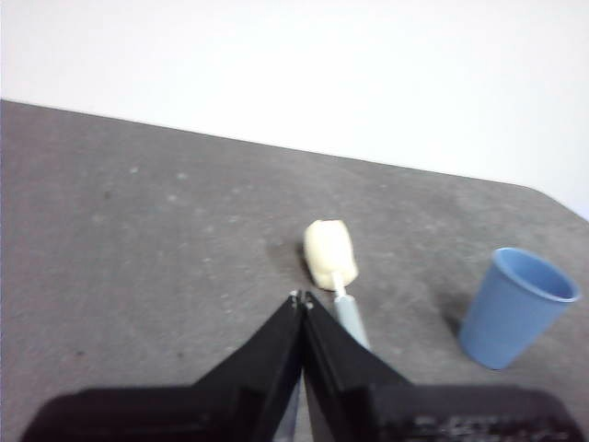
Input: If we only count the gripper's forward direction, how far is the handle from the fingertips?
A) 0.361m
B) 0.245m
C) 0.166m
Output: B)
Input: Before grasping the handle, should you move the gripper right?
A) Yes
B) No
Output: A)
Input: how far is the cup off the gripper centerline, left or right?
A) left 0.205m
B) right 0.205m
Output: B)
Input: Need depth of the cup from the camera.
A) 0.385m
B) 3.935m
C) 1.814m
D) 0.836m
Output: A)
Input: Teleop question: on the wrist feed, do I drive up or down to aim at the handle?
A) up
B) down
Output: B)
